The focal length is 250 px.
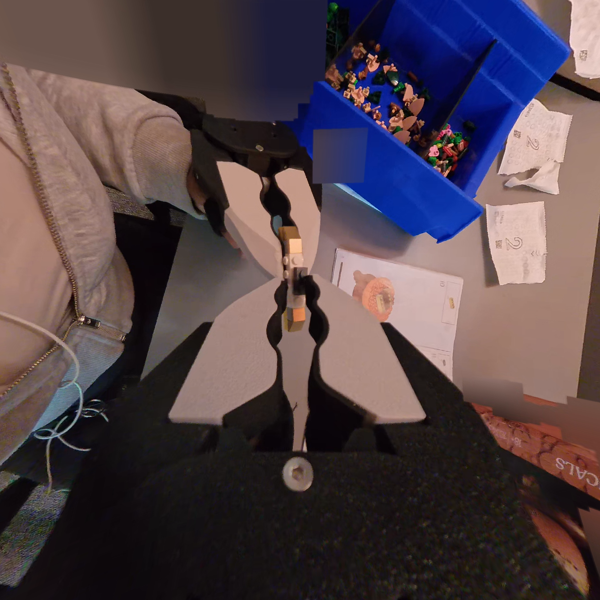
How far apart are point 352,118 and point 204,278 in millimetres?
208

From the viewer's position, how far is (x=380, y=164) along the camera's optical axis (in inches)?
9.41

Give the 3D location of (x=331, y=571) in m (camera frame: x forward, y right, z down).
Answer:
(0.038, 0.005, 0.041)

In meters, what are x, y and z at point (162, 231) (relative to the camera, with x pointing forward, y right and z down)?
(0.451, -0.247, -0.123)

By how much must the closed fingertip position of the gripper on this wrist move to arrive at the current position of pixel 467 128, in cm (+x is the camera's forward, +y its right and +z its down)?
(20.0, 23.0, -22.4)

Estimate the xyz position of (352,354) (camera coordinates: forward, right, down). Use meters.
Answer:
(0.081, 0.017, 0.017)

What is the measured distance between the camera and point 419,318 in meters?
0.321

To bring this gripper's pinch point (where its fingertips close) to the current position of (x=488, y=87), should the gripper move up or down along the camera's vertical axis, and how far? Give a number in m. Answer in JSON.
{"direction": "up", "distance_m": 0.244}

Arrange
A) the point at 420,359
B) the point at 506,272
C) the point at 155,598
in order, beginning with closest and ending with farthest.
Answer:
the point at 155,598, the point at 420,359, the point at 506,272

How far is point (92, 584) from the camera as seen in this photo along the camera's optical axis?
37mm

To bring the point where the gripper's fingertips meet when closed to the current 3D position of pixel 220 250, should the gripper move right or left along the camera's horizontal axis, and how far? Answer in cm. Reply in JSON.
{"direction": "left", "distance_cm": 8.8}

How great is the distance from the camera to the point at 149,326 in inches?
14.83

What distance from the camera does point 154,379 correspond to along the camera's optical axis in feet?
0.238

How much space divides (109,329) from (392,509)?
321 mm

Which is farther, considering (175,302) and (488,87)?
(488,87)

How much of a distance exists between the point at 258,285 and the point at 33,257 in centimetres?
17.9

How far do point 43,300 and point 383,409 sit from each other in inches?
9.13

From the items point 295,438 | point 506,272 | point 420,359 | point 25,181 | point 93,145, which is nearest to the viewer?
point 420,359

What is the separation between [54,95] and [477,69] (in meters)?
0.405

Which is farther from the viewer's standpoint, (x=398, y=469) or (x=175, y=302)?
(x=175, y=302)

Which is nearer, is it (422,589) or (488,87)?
(422,589)

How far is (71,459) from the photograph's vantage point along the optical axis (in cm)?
31.9

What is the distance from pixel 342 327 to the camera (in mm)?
91

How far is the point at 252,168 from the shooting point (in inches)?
7.37

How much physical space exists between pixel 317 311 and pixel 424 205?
0.218 meters

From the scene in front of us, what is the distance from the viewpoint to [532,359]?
346 mm

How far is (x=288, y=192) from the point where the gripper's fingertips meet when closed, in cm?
7.0
